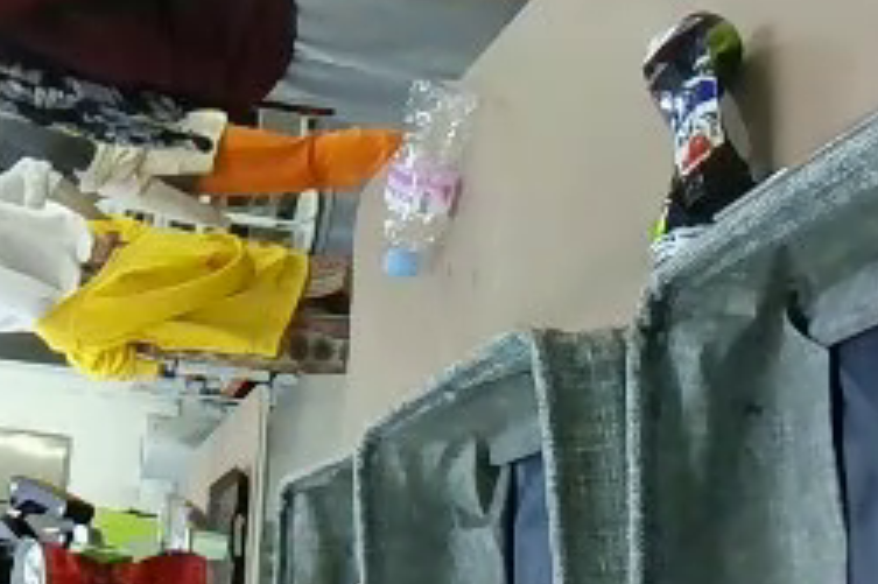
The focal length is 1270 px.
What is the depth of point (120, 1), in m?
2.064
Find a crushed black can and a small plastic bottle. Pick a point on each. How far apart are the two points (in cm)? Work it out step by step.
Crushed black can: at (690, 68), depth ≈ 58.3 cm
Small plastic bottle: at (425, 166), depth ≈ 102.4 cm
Offset in the image plane ≈ 10.6 cm
Depth offset = 102.4 - 58.3 = 44.1 cm
Distance = sqrt(offset in the image plane^2 + depth offset^2) = sqrt(10.6^2 + 44.1^2) = 45.4 cm
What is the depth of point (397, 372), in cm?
116.6
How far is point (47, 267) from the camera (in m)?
2.700
